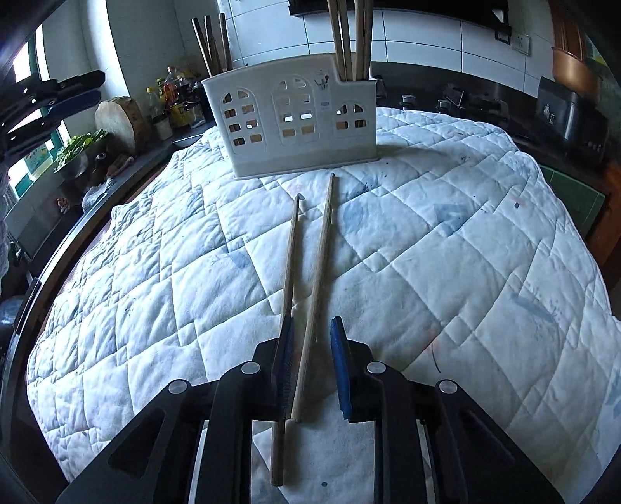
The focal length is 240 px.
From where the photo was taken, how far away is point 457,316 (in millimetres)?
138

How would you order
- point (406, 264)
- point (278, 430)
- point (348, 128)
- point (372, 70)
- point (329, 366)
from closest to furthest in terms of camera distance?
point (278, 430) → point (329, 366) → point (406, 264) → point (348, 128) → point (372, 70)

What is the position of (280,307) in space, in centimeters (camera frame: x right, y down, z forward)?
(-2.0, 3.0, 16.5)

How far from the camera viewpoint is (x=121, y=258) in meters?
0.241

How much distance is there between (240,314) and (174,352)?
6.2cm

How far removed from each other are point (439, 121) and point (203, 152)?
496 mm

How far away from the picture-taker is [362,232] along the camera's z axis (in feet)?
0.659

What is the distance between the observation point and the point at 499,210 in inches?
7.67

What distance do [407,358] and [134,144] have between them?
101.2cm

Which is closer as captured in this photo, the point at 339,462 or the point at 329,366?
the point at 339,462

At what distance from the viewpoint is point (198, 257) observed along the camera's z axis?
211 mm

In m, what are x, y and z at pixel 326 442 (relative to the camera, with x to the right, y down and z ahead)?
(0.009, 0.097, 0.103)

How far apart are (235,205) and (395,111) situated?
0.416 m

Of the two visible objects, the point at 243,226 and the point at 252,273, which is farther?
the point at 243,226

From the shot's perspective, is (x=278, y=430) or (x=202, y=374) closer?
(x=278, y=430)

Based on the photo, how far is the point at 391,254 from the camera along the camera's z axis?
0.595ft

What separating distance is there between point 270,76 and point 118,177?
0.724 m

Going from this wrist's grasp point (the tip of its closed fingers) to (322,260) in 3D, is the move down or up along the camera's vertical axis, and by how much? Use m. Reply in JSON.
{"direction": "up", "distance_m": 0.039}

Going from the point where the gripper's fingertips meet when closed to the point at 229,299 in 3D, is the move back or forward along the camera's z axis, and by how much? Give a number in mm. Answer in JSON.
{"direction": "forward", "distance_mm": 45}

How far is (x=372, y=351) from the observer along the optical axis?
134mm

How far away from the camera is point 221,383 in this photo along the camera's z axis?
0.222 feet

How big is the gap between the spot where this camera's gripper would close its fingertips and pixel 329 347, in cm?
2.2

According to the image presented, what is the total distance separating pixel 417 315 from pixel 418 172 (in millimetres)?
192

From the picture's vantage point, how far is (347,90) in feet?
0.689

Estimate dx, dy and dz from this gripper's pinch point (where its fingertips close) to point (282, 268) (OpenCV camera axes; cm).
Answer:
(-2.2, -3.3, 5.7)

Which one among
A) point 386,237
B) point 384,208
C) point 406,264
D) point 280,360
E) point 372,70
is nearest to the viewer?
point 280,360

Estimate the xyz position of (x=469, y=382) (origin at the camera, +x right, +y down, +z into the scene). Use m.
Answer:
(0.097, 0.072, 0.108)
